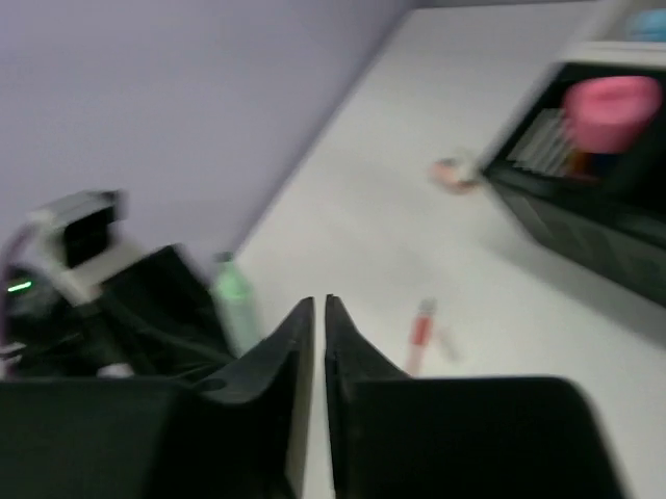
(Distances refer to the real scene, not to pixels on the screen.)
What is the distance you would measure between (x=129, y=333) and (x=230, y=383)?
23.5cm

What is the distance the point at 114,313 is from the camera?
26.9 centimetres

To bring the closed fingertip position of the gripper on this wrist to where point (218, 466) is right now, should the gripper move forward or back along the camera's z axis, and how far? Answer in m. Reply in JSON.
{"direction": "back", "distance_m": 0.106}

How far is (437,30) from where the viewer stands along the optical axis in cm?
66.6

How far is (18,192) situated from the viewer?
0.608 m

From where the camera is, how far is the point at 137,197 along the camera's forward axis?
27.20 inches

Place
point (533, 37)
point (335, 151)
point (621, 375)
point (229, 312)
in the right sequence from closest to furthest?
point (229, 312) → point (621, 375) → point (533, 37) → point (335, 151)

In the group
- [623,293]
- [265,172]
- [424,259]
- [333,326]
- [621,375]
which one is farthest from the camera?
[265,172]

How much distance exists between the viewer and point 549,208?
0.275 m

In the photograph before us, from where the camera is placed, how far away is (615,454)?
29.4 centimetres

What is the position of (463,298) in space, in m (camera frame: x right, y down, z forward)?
(0.134, 0.048, 0.428)

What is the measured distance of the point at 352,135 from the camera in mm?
698

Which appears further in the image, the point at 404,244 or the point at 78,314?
the point at 404,244

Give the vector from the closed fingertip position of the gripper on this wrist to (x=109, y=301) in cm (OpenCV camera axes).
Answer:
(-14.2, 1.3, 11.8)

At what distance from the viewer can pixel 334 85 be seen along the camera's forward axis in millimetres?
767

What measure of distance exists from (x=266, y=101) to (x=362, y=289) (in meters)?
0.399

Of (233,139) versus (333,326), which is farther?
(233,139)

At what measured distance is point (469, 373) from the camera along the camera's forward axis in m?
0.391

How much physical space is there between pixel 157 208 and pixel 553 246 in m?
0.618

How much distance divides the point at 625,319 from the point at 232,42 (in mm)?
648

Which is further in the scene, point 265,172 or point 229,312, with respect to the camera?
point 265,172

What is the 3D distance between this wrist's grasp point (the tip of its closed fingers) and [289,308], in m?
0.474

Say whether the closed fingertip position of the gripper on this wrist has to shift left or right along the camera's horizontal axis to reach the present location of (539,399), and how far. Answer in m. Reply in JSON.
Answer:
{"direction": "right", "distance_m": 0.022}

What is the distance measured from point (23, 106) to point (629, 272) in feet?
2.405

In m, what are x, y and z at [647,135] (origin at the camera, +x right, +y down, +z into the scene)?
(0.189, -0.071, 0.246)

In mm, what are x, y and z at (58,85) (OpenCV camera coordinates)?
(-391, -237, 576)

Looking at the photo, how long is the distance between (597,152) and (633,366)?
0.166 m
